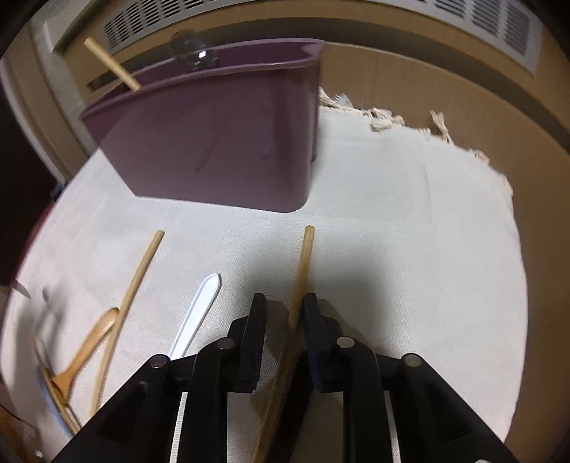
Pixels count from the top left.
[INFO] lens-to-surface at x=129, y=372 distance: 0.101 m.
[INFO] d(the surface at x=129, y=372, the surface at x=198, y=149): 0.154 m.
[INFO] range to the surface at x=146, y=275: 0.141 m.
